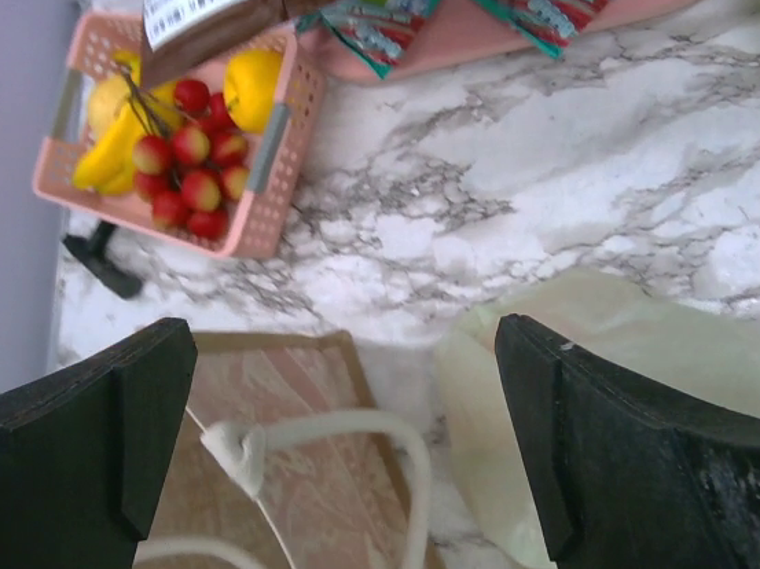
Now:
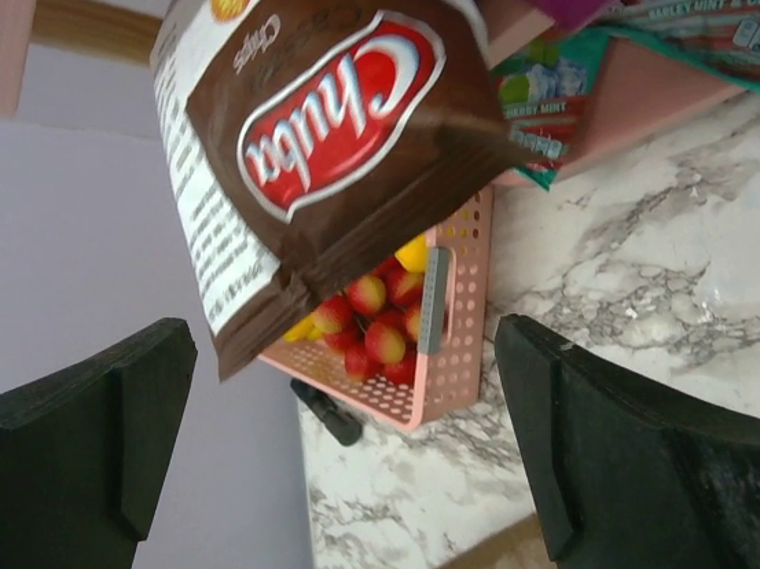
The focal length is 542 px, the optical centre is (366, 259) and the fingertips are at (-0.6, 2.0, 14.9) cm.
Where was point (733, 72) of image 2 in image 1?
[523, 26]
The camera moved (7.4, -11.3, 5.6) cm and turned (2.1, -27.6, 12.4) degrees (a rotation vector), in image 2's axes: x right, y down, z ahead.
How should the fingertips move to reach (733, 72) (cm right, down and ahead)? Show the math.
Match in image 1: (523, 26)
Lens distortion: small
Corrected for the turn = (523, 26) rotated by (-2.1, 27.6, -12.4) degrees = (797, -82)
Shift in y = -82 − 72 = -154 px
Pixels from centre = -82 − 259 = -341 px
Depth = (focal length × move down − pixels from centre × move ahead) / shift = (542 × (-11.3) − (-341) × 5.6) / (-154) = (-6124.6 − (-1909.6)) / (-154) = -4215 / (-154) = 27.4 cm
Right of the camera ≈ 18.9 cm
Down from the camera ≈ -9.6 cm
From the fingertips = (right, down, depth) − fingertips = (18.9, -9.6, 27.4) − (-0.6, 2.0, 14.9) = (19.5, -11.6, 12.5) cm
Between the fingers? no
